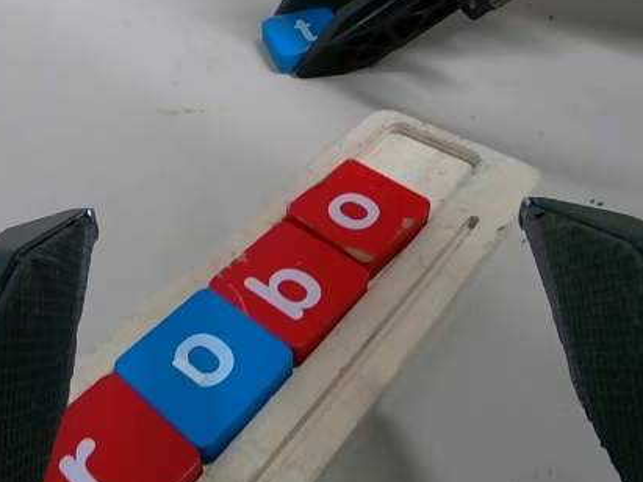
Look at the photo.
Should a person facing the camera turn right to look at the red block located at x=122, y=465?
yes
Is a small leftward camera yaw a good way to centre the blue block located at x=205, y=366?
yes
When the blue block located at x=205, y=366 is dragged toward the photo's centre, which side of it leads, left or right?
right
